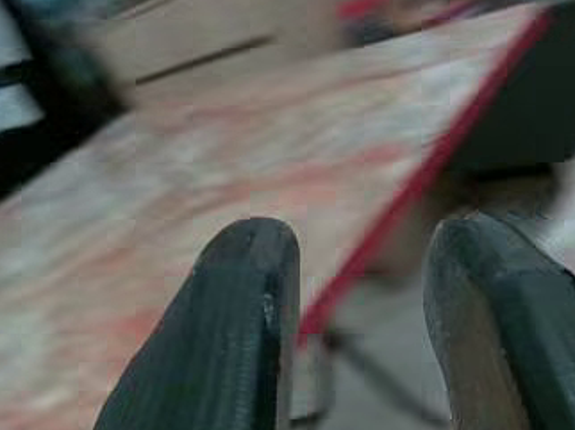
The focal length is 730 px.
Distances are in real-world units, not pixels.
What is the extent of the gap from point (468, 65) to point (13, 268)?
1.884 ft

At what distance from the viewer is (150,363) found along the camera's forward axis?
7.0 centimetres

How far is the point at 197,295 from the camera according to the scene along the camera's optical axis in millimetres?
77

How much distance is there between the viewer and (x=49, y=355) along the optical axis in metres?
0.579

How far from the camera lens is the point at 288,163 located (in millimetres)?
765

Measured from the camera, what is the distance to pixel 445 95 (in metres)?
0.755

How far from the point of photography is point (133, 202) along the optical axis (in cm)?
87.0

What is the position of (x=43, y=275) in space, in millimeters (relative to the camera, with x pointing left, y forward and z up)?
(260, 787, -64)

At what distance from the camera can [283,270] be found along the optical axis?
0.285 feet

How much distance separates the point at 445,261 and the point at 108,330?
1.689ft

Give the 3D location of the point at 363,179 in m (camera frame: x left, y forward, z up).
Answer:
(-0.068, 0.638, 0.032)

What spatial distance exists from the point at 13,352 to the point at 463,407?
0.596 meters

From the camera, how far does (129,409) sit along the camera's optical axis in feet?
0.217

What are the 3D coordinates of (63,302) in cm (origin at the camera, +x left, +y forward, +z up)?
(20.6, 68.2, -8.1)

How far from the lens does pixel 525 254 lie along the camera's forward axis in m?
0.080
